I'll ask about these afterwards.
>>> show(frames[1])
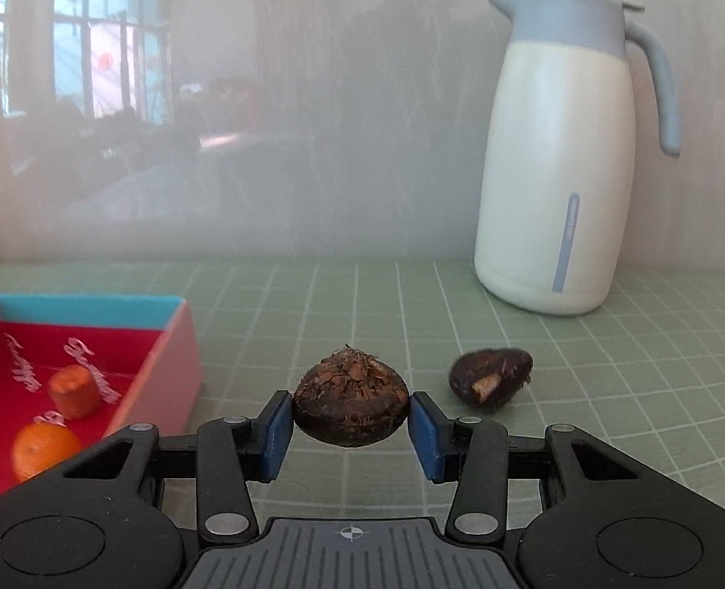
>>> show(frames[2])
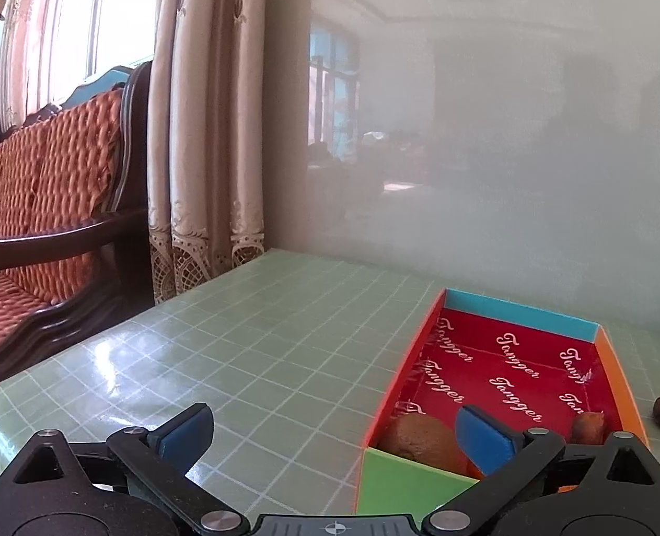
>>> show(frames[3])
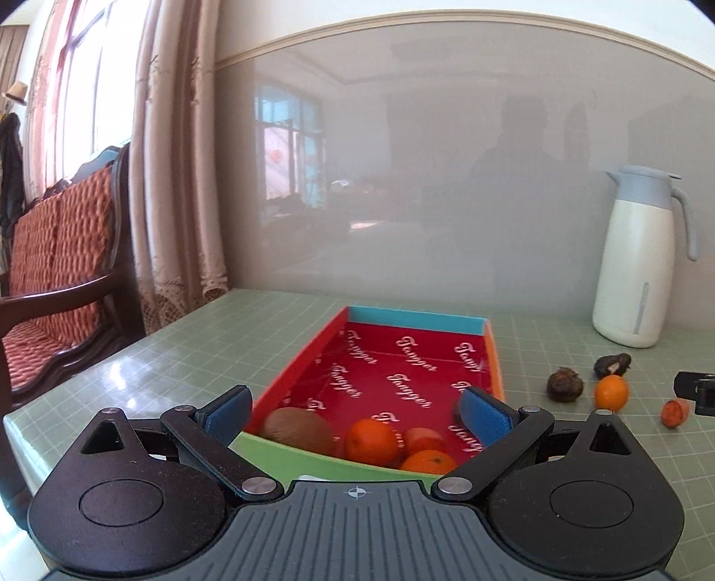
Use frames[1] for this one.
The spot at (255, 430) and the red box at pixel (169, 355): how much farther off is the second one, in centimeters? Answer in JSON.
{"estimate_cm": 7.9}

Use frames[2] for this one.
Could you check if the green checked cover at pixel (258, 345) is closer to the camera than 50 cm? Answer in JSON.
{"estimate": true}

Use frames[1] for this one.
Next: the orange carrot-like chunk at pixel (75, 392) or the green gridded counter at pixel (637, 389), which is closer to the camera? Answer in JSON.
{"estimate": "orange carrot-like chunk"}

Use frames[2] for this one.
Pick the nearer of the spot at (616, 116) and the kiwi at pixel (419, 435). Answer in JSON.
{"estimate": "kiwi at pixel (419, 435)"}

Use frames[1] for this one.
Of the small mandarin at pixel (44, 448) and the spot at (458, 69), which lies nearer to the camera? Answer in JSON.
{"estimate": "small mandarin at pixel (44, 448)"}

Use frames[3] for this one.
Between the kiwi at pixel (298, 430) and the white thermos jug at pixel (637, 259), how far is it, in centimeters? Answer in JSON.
{"estimate_cm": 45.3}

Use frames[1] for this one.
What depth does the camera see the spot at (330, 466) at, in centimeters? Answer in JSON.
{"estimate_cm": 18.5}

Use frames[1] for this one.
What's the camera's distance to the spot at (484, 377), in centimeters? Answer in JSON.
{"estimate_cm": 20.5}

